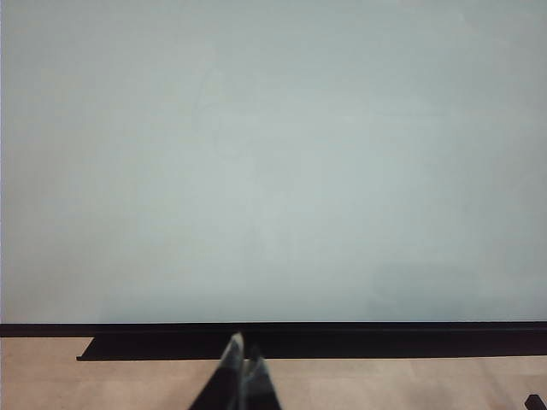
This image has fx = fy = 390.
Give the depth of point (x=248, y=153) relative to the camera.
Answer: around 487 millimeters
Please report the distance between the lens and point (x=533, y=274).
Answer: around 577 millimeters
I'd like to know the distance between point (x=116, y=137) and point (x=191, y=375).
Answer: around 315 millimeters
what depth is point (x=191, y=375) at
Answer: around 502 millimeters
